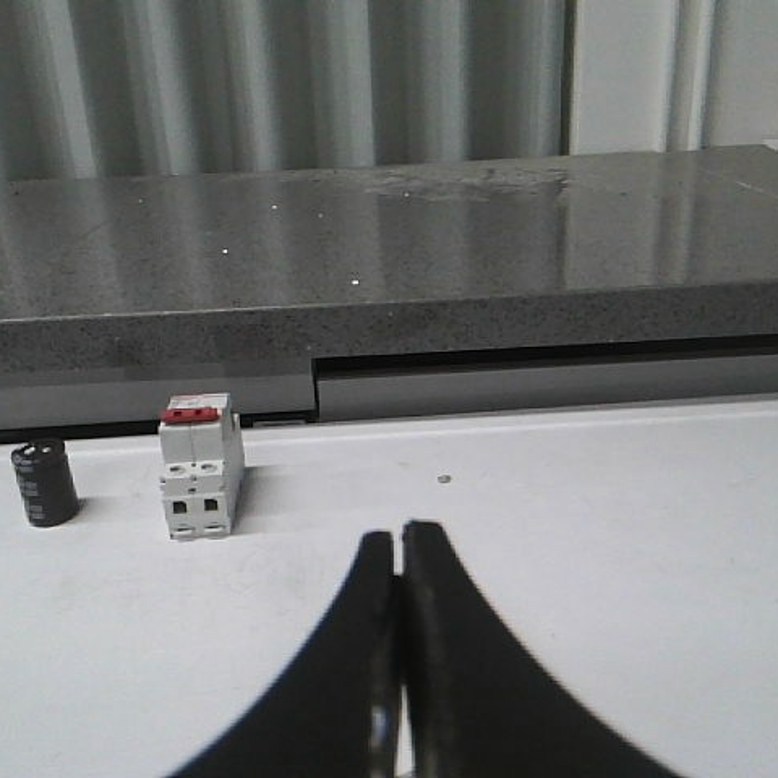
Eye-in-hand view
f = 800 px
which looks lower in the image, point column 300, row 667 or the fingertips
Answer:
Point column 300, row 667.
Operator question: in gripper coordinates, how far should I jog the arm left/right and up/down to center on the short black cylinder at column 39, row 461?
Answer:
8.3 in to the left; 5.6 in down.
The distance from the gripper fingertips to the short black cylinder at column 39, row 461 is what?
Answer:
16.2 in.
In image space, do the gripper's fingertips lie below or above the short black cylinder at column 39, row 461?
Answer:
Below.
